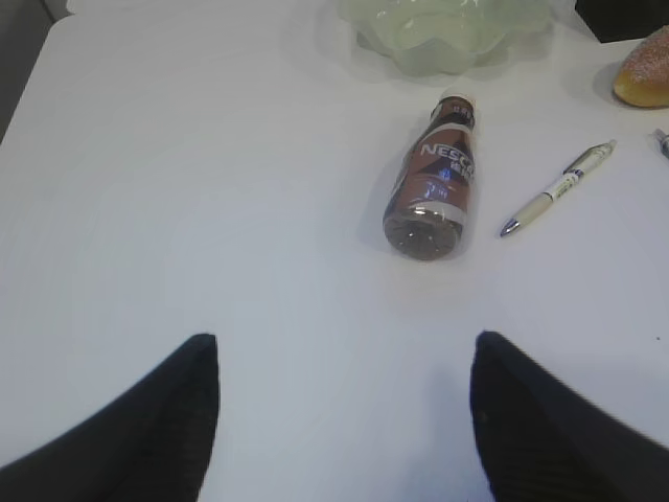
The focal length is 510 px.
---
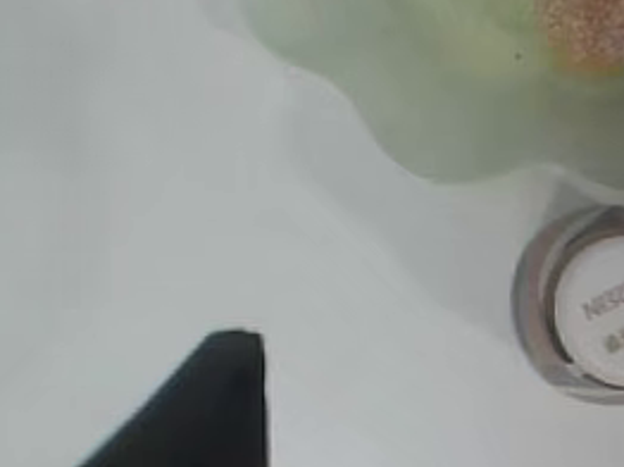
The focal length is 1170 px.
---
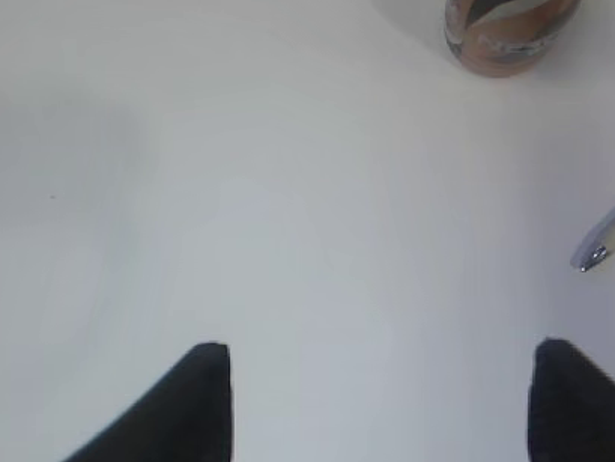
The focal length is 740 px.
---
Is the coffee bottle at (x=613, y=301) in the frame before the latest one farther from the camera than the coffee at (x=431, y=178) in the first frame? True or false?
false
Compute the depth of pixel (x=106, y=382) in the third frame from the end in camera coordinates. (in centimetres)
approximately 36 cm
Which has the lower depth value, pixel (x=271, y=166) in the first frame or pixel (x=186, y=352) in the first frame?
pixel (x=186, y=352) in the first frame
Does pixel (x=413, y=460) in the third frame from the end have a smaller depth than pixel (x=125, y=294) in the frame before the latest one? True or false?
true
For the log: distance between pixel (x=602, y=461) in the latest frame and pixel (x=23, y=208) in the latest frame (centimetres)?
approximately 37 cm
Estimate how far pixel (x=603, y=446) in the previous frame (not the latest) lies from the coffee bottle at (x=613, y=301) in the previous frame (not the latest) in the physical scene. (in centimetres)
approximately 17 cm
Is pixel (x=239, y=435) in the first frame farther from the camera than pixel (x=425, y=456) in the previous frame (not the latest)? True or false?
false
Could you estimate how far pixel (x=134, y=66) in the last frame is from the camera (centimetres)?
approximately 40 cm
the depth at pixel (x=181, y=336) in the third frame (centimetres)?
approximately 39 cm
